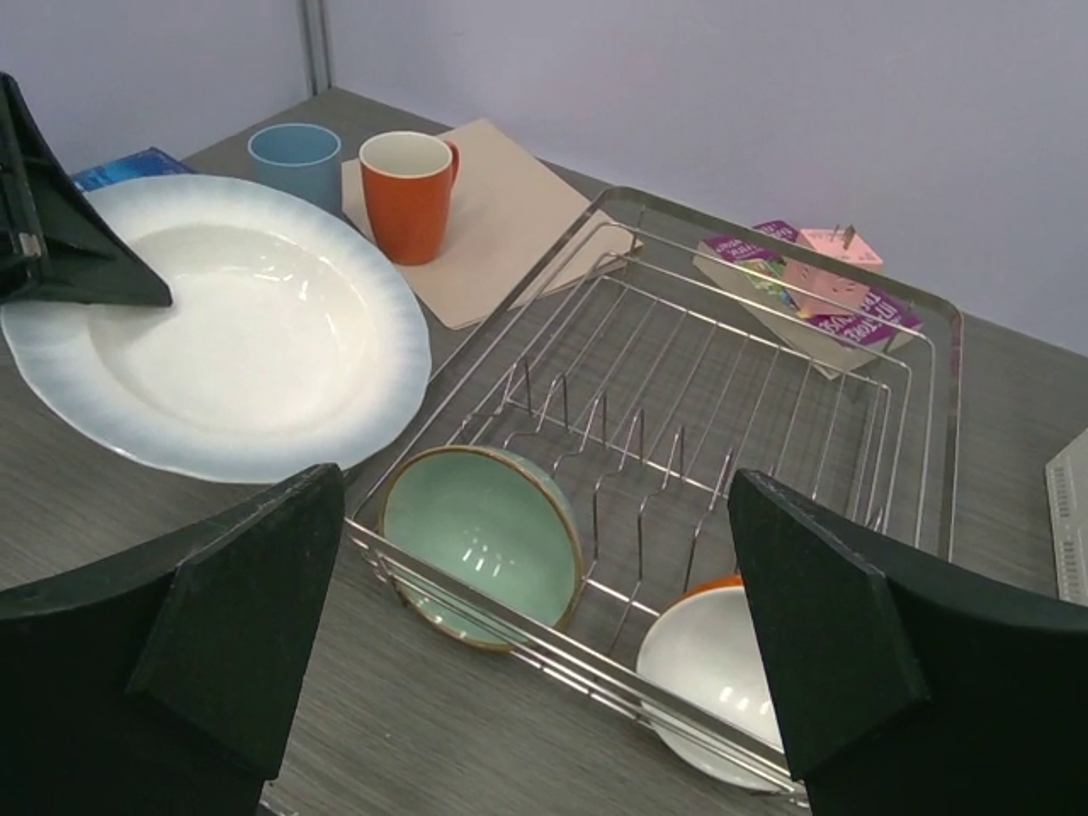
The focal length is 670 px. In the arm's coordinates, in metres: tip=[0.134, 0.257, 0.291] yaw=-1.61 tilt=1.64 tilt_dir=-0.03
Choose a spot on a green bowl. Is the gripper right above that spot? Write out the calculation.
Green bowl: at (475, 541)
Spot straight below the gripper: (499, 804)
Offset right in the image: about -0.023 m
Offset up in the image: about 0.118 m
Image right, in the arm's axes = (cos(yaw), sin(yaw)) = (cos(-1.61), sin(-1.61)) = (-0.039, -0.999)
Image up, in the arm's axes = (-sin(yaw), cos(yaw)) = (0.999, -0.039)
Move = offset right * image right + offset up * image up = -0.023 * (-0.039, -0.999) + 0.118 * (0.999, -0.039) = (0.119, 0.018) m
Goal = tip + move = (0.134, 0.257) + (0.119, 0.018) = (0.253, 0.275) m
Distance to move = sqrt(0.119^2 + 0.018^2) = 0.120 m
Lined up (within 0.02 m)? 0.120 >= 0.02, so no
